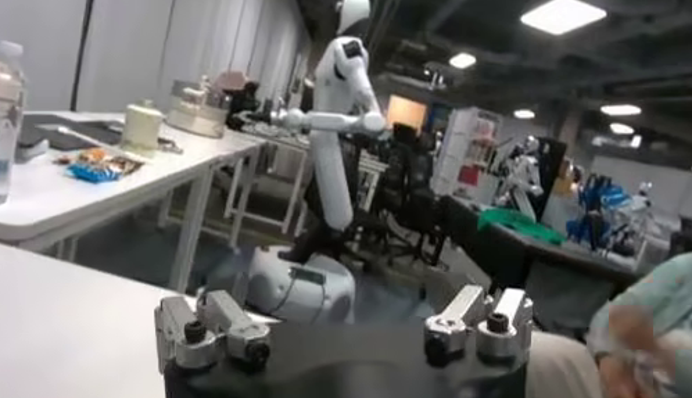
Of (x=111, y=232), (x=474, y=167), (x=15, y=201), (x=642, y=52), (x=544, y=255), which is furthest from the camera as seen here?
(x=642, y=52)

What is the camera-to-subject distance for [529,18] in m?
5.955

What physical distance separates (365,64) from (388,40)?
5.927 meters

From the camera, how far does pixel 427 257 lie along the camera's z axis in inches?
154.01

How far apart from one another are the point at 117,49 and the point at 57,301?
330.8 cm

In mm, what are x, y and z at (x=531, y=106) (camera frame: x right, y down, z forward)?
(3093, -1540, 7643)

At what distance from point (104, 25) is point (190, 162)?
2.177 meters

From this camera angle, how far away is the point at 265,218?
391.9 cm

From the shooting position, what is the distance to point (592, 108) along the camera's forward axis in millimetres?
7567

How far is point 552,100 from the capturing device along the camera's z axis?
7.574m

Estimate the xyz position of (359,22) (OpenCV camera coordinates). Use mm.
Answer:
(67, -842, 2219)

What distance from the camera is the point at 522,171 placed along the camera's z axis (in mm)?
5628

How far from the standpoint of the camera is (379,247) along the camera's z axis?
409.5 centimetres

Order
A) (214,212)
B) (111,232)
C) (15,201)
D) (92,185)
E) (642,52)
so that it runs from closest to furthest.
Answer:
(15,201)
(92,185)
(111,232)
(214,212)
(642,52)

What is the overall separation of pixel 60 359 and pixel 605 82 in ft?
27.853

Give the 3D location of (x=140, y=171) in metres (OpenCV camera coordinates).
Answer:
(-0.519, -0.069, 1.161)

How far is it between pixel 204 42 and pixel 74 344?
496.4 centimetres

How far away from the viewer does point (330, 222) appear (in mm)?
2306

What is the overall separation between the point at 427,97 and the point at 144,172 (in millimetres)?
6159

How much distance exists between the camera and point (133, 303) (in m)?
0.520

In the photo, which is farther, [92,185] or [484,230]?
[484,230]

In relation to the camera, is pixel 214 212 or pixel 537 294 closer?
pixel 537 294
